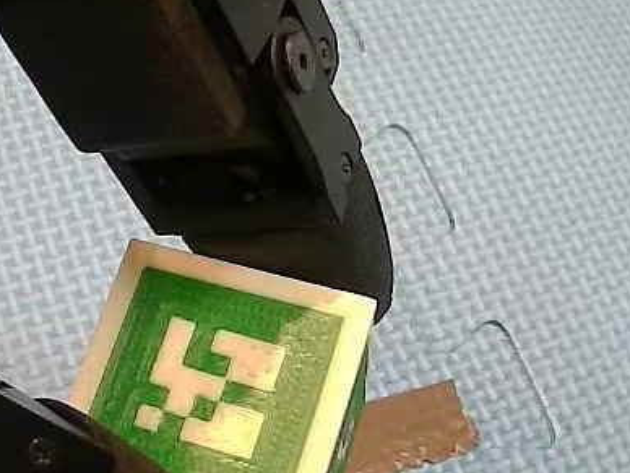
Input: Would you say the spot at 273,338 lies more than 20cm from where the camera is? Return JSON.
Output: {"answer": false}
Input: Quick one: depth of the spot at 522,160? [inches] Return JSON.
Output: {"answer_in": 11.2}
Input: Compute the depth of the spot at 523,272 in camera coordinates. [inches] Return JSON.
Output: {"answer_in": 10.4}
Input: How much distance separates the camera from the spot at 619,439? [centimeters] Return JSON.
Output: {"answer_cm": 24.4}
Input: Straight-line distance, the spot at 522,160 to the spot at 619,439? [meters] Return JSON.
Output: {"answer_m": 0.080}
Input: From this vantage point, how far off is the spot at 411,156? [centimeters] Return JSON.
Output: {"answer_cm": 27.7}
